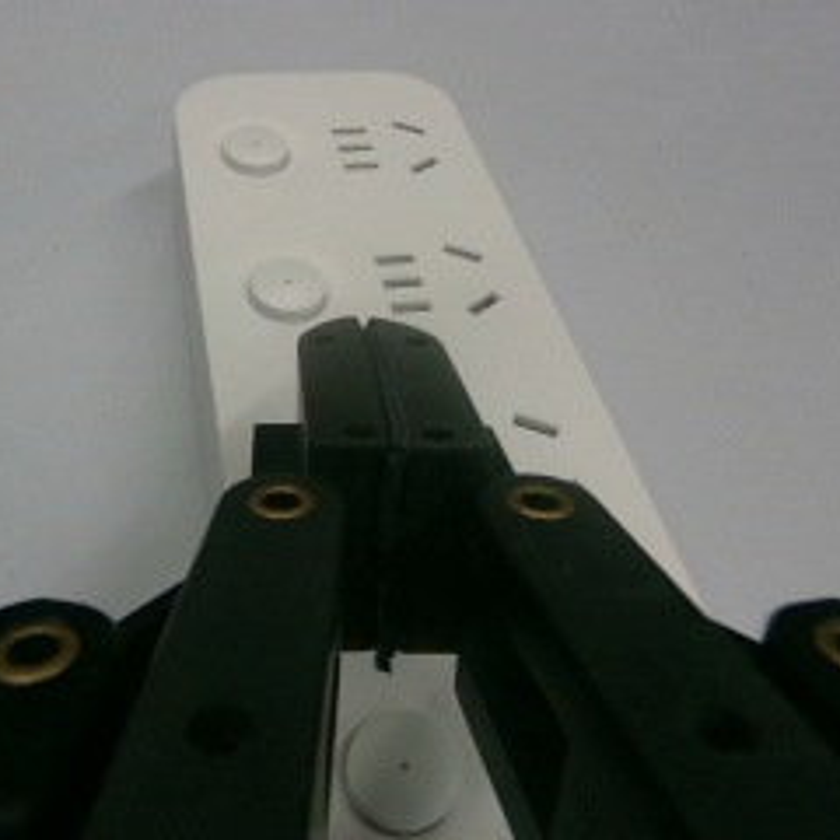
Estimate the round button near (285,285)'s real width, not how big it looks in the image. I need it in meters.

0.015 m

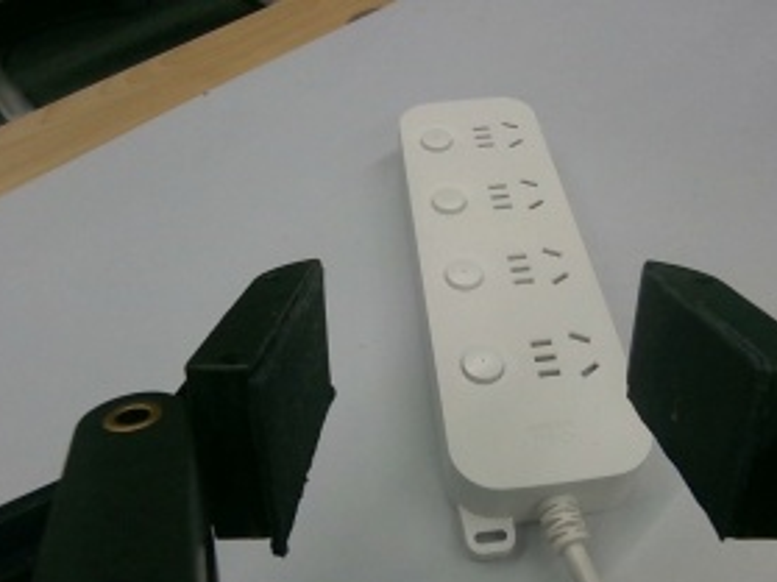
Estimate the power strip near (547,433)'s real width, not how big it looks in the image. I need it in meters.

0.068 m

